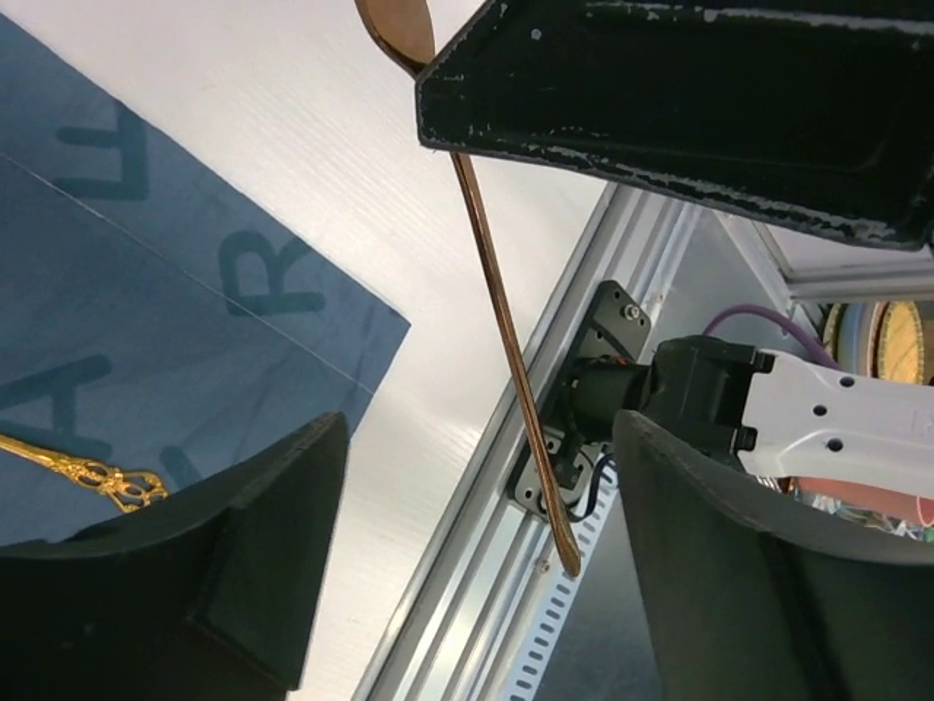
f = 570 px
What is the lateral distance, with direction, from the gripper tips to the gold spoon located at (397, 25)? 0.6 inches to the left.
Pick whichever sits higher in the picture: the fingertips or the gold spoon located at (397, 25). The gold spoon located at (397, 25).
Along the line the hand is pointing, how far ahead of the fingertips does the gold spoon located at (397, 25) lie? About 1.0 inches.
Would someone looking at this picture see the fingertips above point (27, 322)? No.
